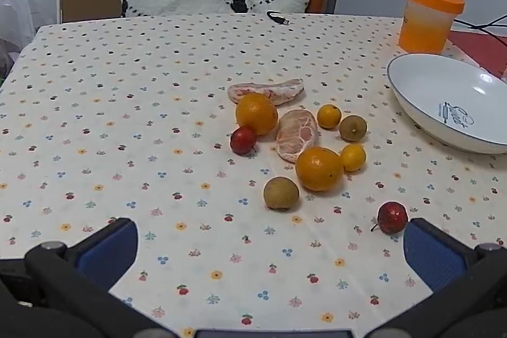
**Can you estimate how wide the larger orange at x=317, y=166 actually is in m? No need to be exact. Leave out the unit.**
0.04

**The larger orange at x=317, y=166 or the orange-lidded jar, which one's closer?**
larger orange

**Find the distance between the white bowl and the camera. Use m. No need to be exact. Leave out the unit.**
0.48

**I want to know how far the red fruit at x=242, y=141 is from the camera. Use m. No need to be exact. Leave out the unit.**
0.35

